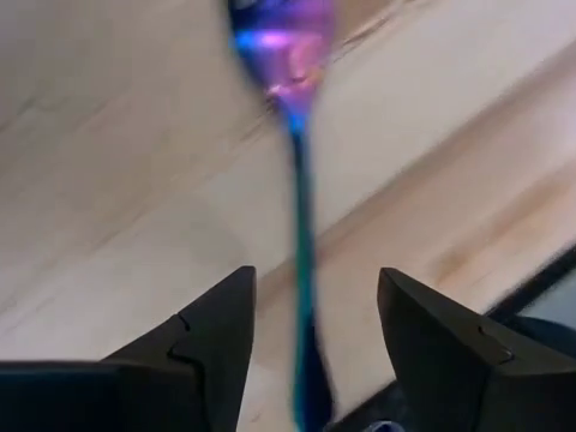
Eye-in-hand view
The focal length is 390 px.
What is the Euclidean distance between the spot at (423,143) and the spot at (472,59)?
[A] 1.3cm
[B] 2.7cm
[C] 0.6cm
B
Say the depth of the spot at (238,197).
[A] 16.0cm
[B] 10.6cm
B
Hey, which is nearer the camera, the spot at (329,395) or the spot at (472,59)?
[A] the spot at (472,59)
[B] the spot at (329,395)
A
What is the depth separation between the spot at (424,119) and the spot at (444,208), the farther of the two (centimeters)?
2.1cm
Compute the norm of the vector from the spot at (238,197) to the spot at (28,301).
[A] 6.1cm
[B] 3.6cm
A
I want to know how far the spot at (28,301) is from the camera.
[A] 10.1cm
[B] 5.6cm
A
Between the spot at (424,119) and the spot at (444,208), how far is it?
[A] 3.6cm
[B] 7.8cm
A
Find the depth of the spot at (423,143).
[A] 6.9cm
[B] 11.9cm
B
